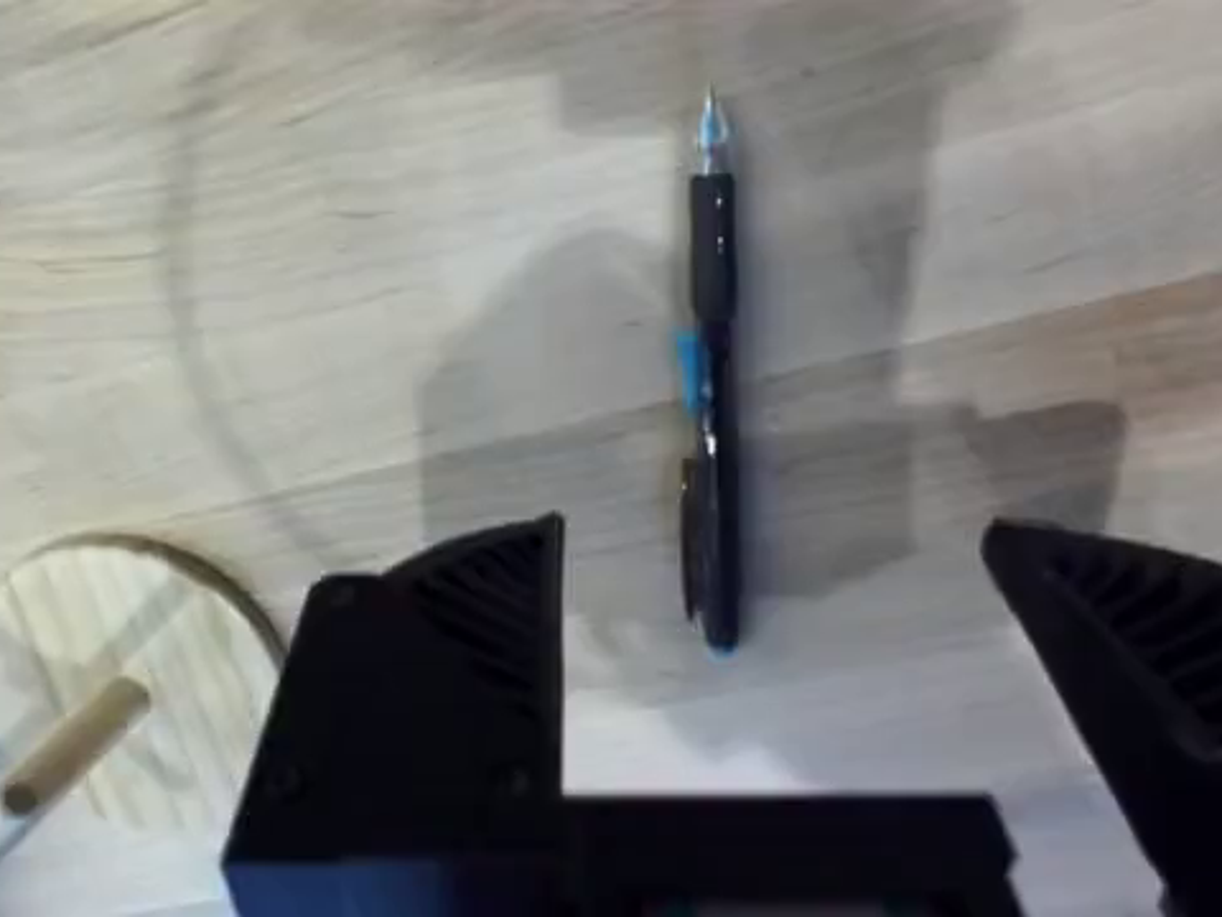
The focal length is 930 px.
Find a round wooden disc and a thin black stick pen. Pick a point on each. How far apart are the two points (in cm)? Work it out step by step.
Round wooden disc: at (108, 610), depth ≈ 27.5 cm
Thin black stick pen: at (714, 571), depth ≈ 25.1 cm
Difference across the image ≈ 17.6 cm
Depth difference = 27.5 - 25.1 = 2.4 cm
Straight-line distance = √(difference across the image² + depth difference²) = √(17.6² + 2.4²) = 17.8 cm
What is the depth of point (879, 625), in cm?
26.2
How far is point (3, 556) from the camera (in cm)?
28.0
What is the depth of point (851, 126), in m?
0.219
